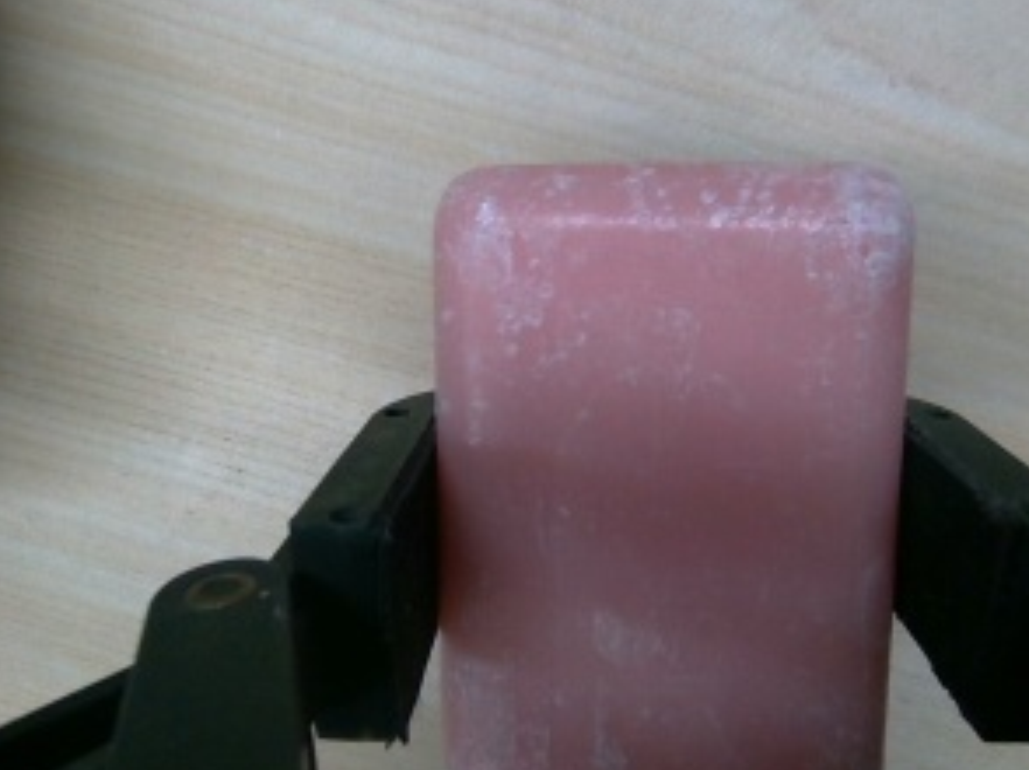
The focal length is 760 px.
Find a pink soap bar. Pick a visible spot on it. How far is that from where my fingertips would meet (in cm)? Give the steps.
Where the fingertips would meet: at (654, 442), depth ~ 11.2 cm
Pink soap bar: at (673, 299), depth ~ 7.7 cm
Forward = object depth - fingertip depth = 7.7 - 11.2 = -3.5 cm
Right of the fingertips ~ -0.1 cm
Down from the fingertips ~ -1.7 cm
Distance = sqrt(forward**2 + right**2 + down**2) = sqrt((-3.5)**2 + (-0.1)**2 + (-1.7)**2) = 3.9 cm
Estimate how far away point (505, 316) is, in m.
0.079
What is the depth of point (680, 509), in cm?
8.0
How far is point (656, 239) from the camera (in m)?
0.076
